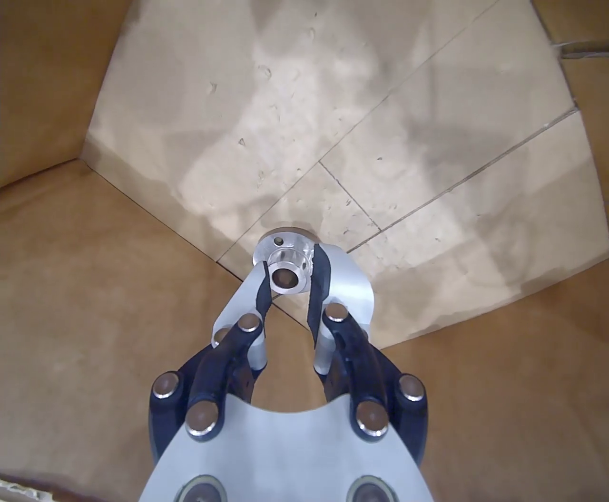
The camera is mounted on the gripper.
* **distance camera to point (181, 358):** 13.9cm
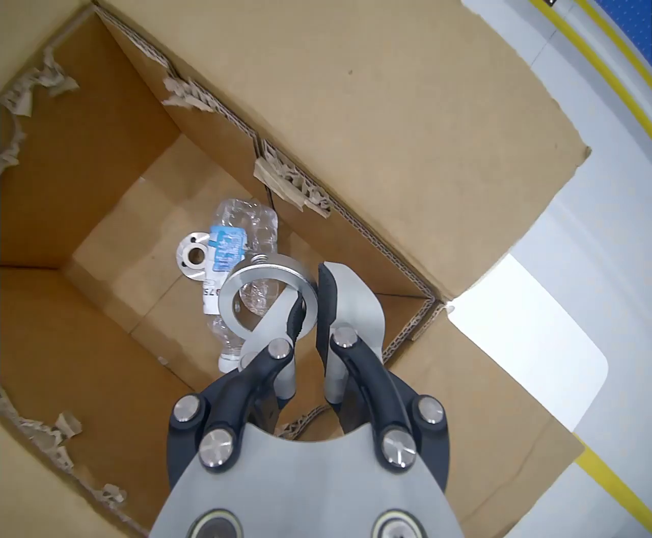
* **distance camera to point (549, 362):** 32.5cm
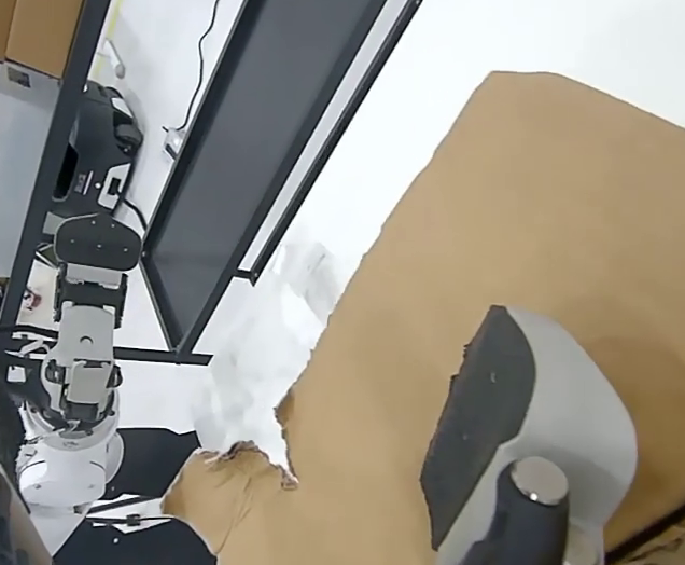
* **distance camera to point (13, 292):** 67.4cm
